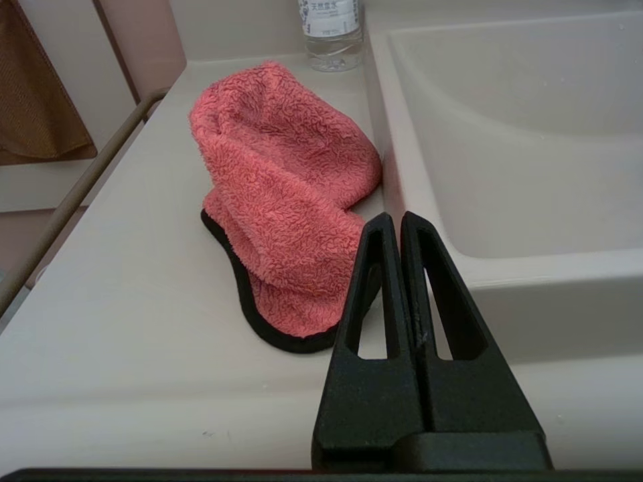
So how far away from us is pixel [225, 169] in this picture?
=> 19.7 centimetres.
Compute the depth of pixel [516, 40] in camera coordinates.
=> 42.0 centimetres.
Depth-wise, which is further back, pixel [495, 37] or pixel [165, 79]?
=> Pixel [165, 79].
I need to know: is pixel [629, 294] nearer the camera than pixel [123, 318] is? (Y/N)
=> Y.
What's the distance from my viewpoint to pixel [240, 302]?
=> 23.2 centimetres.
